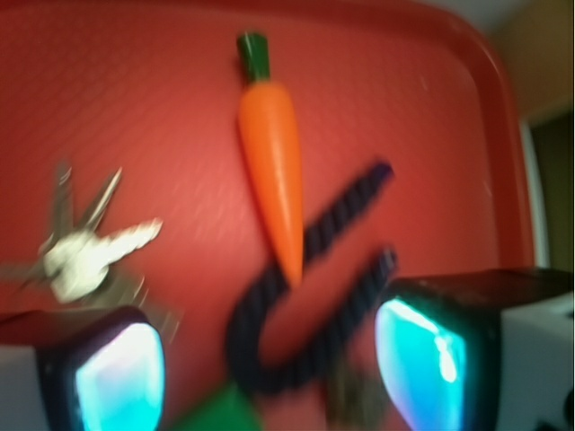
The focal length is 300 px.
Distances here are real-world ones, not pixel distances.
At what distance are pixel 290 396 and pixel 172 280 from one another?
0.273 feet

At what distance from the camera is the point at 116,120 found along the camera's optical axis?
15.2cm

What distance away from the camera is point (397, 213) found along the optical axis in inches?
6.87

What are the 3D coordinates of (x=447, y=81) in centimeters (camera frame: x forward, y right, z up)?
(19.2, 11.8, 9.4)

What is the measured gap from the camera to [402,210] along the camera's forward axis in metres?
0.175

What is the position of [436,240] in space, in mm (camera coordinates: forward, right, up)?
(177, 99, -12)

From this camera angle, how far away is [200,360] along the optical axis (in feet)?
0.479

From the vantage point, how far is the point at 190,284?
5.91 inches

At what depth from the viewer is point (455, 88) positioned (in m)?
0.192

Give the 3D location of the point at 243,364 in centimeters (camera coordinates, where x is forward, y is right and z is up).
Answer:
(14.3, -1.5, -7.1)

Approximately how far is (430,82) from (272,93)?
0.113 metres

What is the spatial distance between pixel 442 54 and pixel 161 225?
214 mm

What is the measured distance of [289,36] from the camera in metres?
0.175

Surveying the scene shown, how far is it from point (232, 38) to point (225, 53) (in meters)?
0.011

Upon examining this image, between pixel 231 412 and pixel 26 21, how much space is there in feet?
0.777

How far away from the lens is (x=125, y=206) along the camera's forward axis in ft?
0.487

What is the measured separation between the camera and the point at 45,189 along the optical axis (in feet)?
0.466

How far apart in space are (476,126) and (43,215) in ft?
0.869
